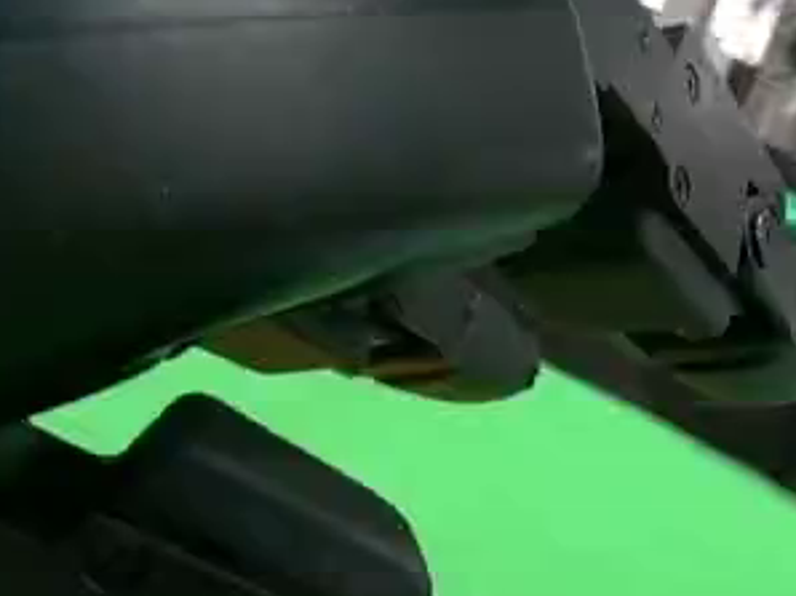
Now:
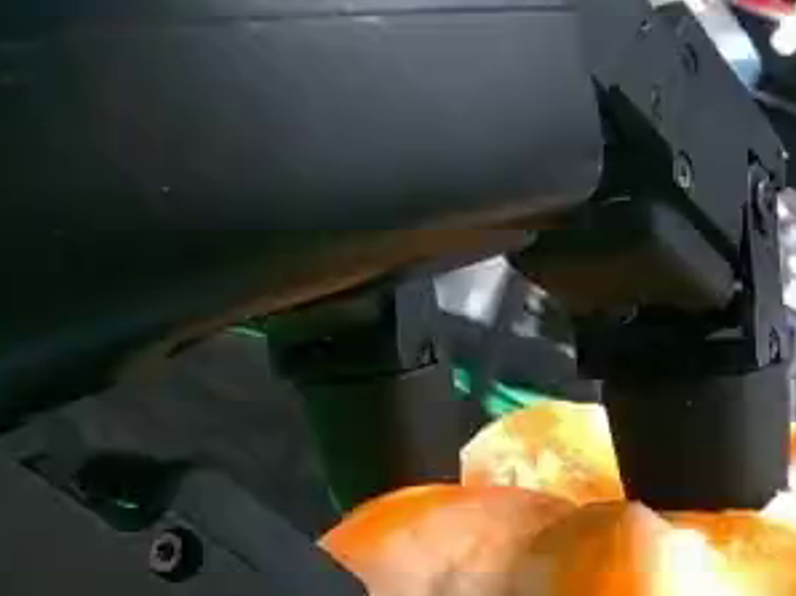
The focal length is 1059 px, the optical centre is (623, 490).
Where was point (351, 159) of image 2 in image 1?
on the gripper
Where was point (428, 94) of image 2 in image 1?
moved
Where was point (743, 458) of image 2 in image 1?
out of view
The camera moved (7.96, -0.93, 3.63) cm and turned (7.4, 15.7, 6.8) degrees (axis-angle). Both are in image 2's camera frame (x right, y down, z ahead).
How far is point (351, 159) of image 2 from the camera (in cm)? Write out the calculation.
In image 1: it moves with the camera, so can't triangulate
Depth by eye: about 6.9 cm
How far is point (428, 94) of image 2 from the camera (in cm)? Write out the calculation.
In image 1: it moved, so can't triangulate
Depth by eye: about 7.3 cm
